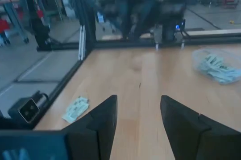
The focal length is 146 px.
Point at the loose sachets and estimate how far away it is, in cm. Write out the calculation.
Position in the image: (75, 109)
Edges: (64, 119), (87, 98)
Size in pixels = sqrt((87 - 64)**2 + (119 - 98)**2) = 31 px
Physical size ~ 7.6 cm
Distance = focal length * physical size / size in pixels = 146 * 7.6 / 31 = 35.8 cm
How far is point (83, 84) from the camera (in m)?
0.451
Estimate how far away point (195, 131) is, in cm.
6.4
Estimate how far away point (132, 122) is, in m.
0.311
